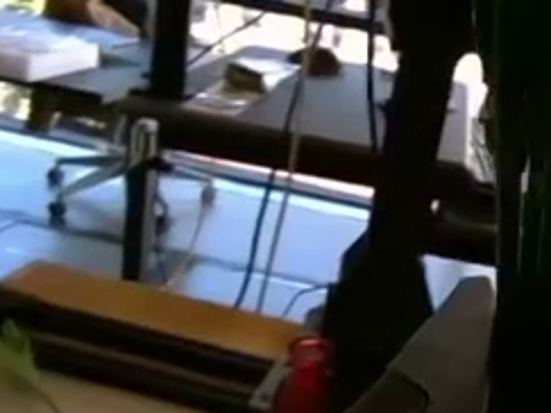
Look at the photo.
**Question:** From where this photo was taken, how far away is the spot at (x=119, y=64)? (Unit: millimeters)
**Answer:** 2114 mm

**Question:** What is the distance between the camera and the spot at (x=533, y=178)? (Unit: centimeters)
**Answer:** 8.5 cm

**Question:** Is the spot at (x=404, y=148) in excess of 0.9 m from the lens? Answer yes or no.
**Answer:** no

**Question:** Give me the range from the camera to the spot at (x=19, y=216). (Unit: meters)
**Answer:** 2.878 m

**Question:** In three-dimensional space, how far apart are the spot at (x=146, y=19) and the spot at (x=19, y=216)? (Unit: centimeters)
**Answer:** 83.4 cm

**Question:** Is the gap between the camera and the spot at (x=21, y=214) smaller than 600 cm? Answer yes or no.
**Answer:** yes

